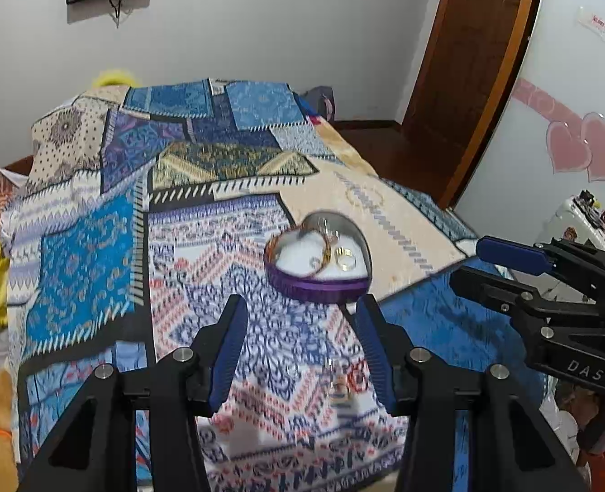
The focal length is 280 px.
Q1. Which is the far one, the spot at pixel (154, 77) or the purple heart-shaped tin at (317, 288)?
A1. The spot at pixel (154, 77)

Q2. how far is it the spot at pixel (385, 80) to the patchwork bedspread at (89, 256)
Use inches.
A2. 84.0 inches

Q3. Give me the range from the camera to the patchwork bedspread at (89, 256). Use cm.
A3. 25.7 centimeters

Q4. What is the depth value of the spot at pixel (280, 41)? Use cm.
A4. 121.6 centimeters

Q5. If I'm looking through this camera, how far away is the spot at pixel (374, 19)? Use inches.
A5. 51.5 inches

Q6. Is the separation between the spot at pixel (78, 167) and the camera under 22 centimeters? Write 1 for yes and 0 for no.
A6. 0

